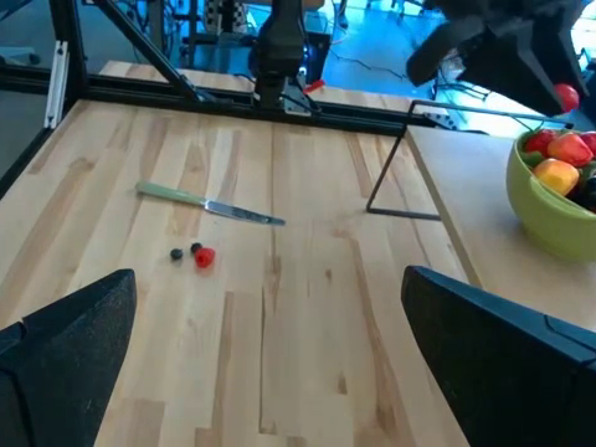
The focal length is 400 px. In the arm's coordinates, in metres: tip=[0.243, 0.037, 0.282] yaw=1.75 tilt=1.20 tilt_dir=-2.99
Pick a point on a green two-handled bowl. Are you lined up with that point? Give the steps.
Green two-handled bowl: at (568, 230)
Going straight down, the gripper lands: below the picture
Gap right in the picture: about 0.245 m
Gap up in the picture: about 0.153 m
Picture right, in the arm's axes = (cos(yaw), sin(yaw)) = (cos(1.75), sin(1.75)) = (-0.178, 0.984)
Picture up, in the arm's axes = (-sin(yaw), cos(yaw)) = (-0.984, -0.178)
Move = gap right * picture right + gap up * picture up = 0.245 * (-0.178, 0.984) + 0.153 * (-0.984, -0.178) = (-0.194, 0.214) m
Target = tip + move = (0.243, 0.037) + (-0.194, 0.214) = (0.049, 0.251) m
Length of the move = sqrt((-0.194)^2 + 0.214^2) = 0.289 m
Lined up (within 0.02 m)? 0.289 >= 0.02, so no
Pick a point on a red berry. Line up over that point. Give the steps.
Red berry: at (206, 253)
Going straight down, the gripper lands: below the picture
Gap right in the picture: about -0.038 m
Gap up in the picture: about 0.275 m
Picture right, in the arm's axes = (cos(yaw), sin(yaw)) = (cos(1.75), sin(1.75)) = (-0.178, 0.984)
Picture up, in the arm's axes = (-sin(yaw), cos(yaw)) = (-0.984, -0.178)
Move = gap right * picture right + gap up * picture up = -0.038 * (-0.178, 0.984) + 0.275 * (-0.984, -0.178) = (-0.264, -0.086) m
Target = tip + move = (0.243, 0.037) + (-0.264, -0.086) = (-0.021, -0.049) m
Length of the move = sqrt((-0.264)^2 + (-0.086)^2) = 0.278 m
Lined up already (within 0.02 m)? 0.278 >= 0.02, so no
